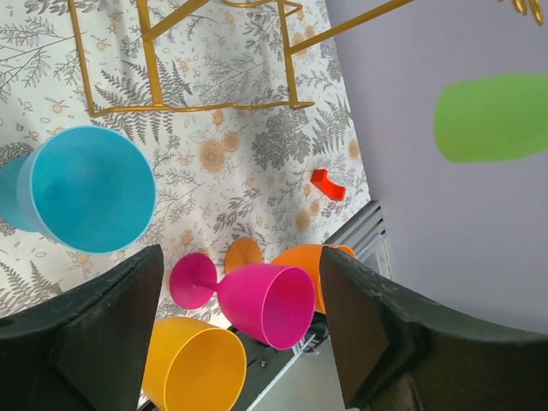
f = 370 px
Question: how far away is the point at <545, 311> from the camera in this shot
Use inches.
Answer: 29 inches.

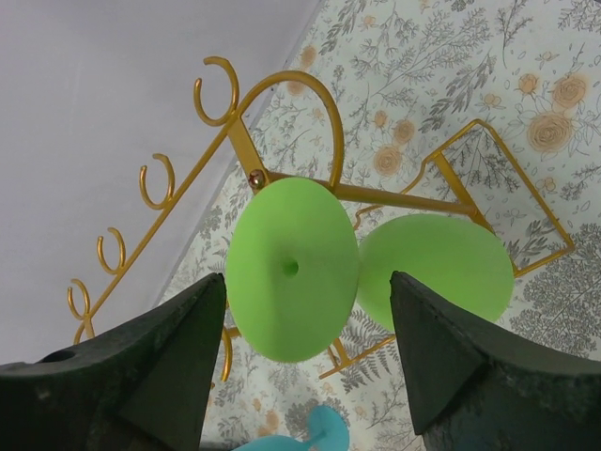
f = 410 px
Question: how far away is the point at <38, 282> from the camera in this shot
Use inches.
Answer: 27 inches.

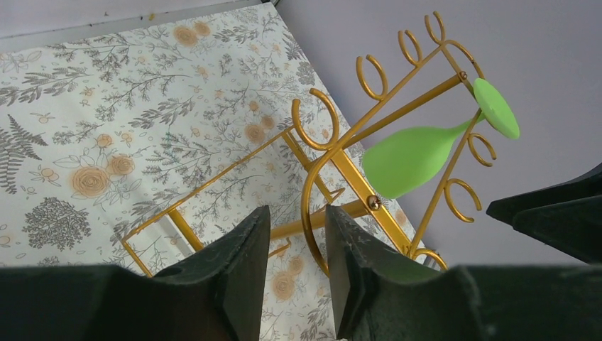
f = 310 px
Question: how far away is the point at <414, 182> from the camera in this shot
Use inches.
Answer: 16 inches.

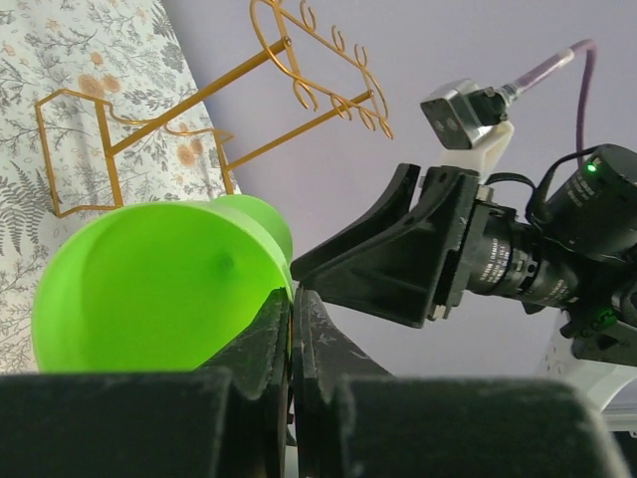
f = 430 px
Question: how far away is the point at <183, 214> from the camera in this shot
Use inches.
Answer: 6 inches.

